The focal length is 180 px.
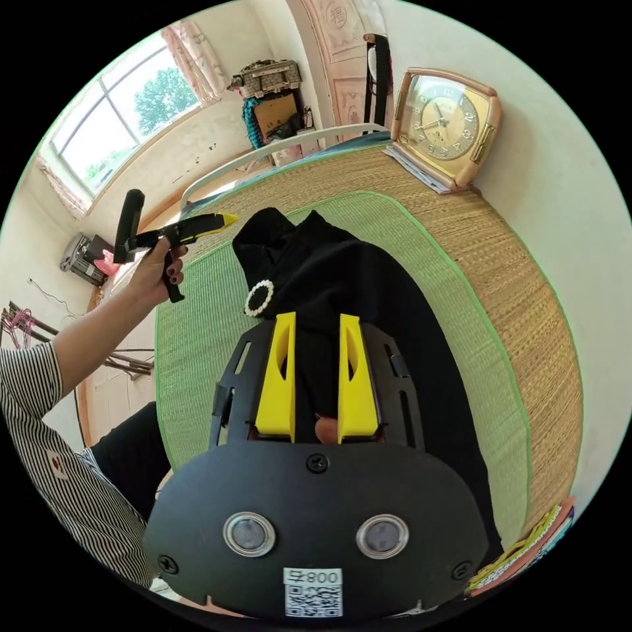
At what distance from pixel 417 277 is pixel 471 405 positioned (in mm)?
164

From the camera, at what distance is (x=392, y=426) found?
2.32 inches

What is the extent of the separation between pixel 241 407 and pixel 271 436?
0.016m

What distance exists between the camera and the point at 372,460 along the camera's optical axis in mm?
44

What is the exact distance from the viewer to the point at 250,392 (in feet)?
0.228

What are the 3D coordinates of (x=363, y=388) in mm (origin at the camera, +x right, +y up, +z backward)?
(19, -28, -73)

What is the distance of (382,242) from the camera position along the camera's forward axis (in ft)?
0.763

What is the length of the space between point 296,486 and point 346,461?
16 millimetres

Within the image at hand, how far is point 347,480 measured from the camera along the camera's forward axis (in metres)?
0.040

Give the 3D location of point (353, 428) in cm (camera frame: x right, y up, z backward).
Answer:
(1.2, -3.9, -5.9)

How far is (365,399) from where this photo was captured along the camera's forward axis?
0.225 ft

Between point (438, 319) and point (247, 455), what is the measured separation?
21.6cm

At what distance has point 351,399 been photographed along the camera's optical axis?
6.8cm

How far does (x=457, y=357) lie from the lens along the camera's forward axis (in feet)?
0.550

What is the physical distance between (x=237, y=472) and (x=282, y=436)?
21 mm

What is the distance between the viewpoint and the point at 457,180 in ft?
0.785

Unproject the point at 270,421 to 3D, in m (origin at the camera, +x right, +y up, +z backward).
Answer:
(-0.018, -0.037, -0.060)
